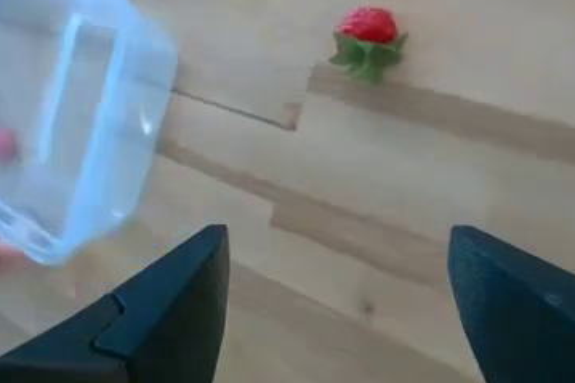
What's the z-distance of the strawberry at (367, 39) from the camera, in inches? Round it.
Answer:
11 in
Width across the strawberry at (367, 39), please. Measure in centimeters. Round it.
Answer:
4 cm
